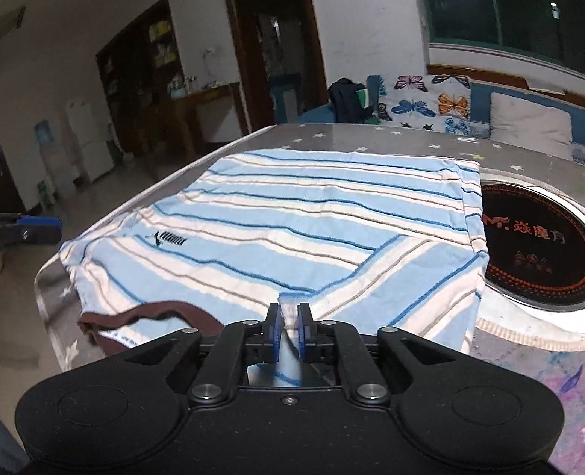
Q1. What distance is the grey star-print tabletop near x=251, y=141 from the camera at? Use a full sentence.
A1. The distance from the camera to the grey star-print tabletop near x=251, y=141 is 24.3 in.

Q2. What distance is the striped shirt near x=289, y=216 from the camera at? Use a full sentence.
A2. The distance from the camera to the striped shirt near x=289, y=216 is 11.5 in.

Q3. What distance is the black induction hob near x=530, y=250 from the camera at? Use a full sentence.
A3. The distance from the camera to the black induction hob near x=530, y=250 is 7.9 in.

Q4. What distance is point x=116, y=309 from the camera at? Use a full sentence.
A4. The distance from the camera to point x=116, y=309 is 8.3 in.

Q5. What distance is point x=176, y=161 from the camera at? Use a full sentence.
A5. The distance from the camera to point x=176, y=161 is 121.2 in.

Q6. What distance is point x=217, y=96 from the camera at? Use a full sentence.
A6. The distance from the camera to point x=217, y=96 is 85.4 in.

